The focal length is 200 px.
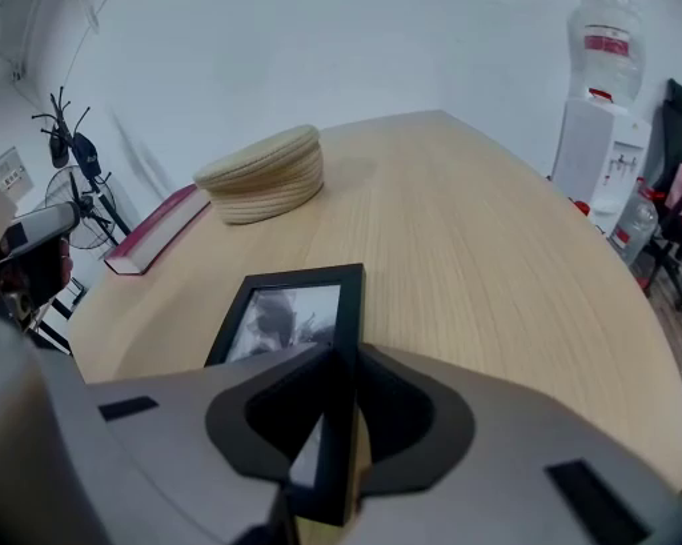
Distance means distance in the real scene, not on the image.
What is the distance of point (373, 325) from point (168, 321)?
0.738 ft

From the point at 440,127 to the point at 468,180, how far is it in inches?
13.04

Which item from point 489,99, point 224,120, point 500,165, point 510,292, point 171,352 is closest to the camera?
point 510,292

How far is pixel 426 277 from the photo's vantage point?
150mm

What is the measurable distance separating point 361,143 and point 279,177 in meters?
0.309

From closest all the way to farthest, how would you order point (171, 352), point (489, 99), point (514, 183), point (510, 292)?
1. point (510, 292)
2. point (171, 352)
3. point (514, 183)
4. point (489, 99)

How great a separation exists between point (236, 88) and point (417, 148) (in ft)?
2.822

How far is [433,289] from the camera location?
0.466ft

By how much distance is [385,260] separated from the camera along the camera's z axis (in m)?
0.172

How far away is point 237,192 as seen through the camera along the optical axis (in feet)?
0.804

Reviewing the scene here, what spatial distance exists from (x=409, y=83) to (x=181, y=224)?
86.2 cm

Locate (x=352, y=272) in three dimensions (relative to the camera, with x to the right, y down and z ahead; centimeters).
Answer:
(0.8, 0.0, 14.7)

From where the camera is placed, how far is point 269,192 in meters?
0.247

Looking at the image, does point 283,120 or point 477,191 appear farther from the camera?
point 283,120

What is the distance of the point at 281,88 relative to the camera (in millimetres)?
599

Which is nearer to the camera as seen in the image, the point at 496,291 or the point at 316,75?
the point at 496,291

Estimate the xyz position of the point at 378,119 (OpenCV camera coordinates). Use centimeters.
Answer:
(14.3, -57.1, 61.6)

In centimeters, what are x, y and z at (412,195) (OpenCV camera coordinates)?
(8.9, -9.5, 22.9)

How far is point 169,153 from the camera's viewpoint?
867mm

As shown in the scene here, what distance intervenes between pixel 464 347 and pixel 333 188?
0.266 metres

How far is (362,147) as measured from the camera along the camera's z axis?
0.407m

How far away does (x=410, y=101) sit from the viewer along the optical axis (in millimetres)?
582

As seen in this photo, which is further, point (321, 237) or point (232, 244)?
point (232, 244)
